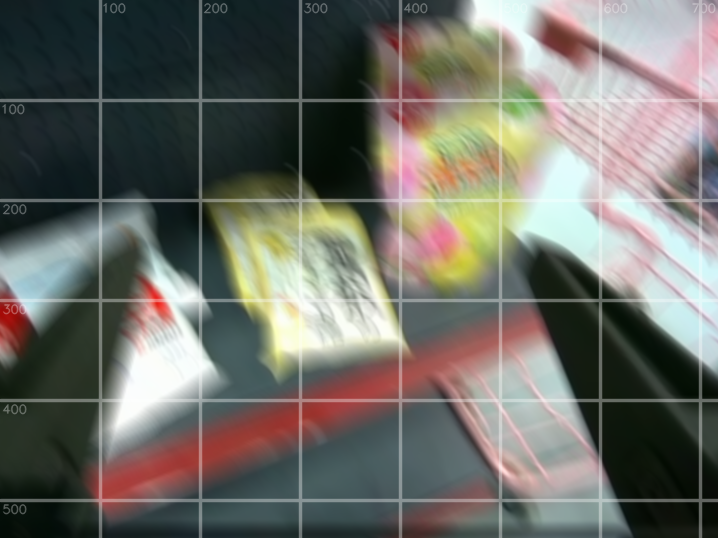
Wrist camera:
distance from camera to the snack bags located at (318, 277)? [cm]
49.6
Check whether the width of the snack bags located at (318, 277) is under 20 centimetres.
Yes.
